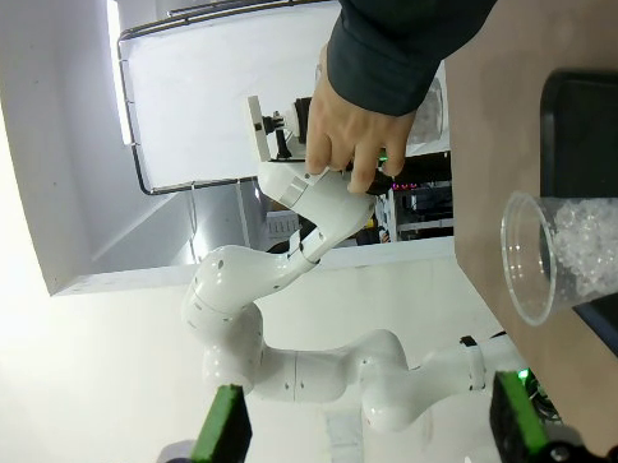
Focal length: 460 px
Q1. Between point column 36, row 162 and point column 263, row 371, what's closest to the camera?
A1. point column 263, row 371

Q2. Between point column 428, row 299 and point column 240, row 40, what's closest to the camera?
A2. point column 428, row 299

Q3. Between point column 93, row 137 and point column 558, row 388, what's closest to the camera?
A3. point column 558, row 388

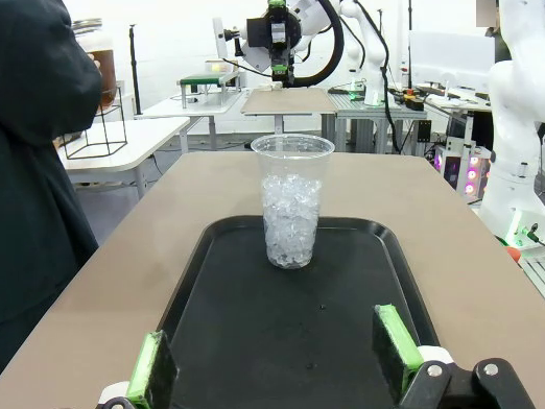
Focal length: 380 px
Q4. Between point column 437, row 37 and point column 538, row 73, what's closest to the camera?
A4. point column 538, row 73

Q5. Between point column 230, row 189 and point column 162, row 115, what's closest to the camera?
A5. point column 230, row 189

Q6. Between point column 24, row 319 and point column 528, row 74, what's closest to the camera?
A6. point column 24, row 319

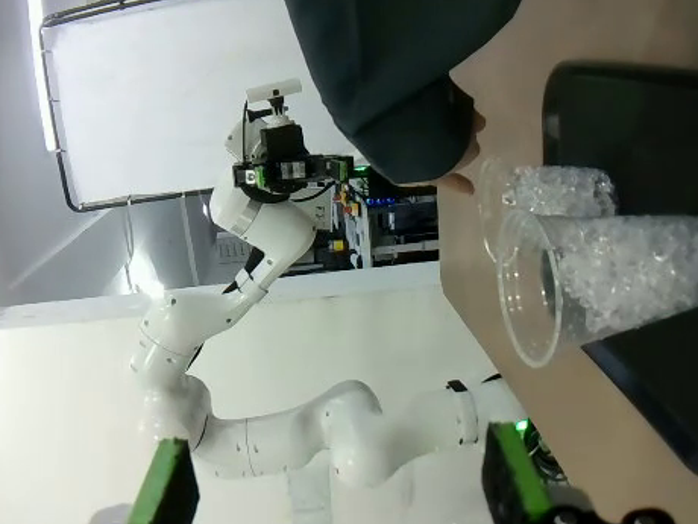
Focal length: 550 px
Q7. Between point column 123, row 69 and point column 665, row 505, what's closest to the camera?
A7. point column 665, row 505

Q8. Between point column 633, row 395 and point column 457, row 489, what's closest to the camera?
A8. point column 633, row 395

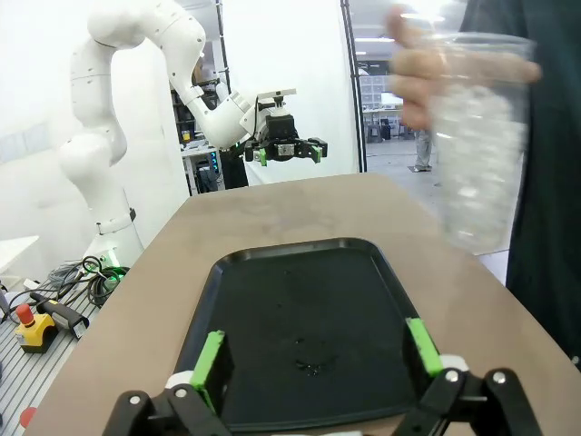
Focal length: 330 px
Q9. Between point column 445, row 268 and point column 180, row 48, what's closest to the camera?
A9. point column 445, row 268

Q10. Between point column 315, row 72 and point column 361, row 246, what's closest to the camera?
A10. point column 361, row 246

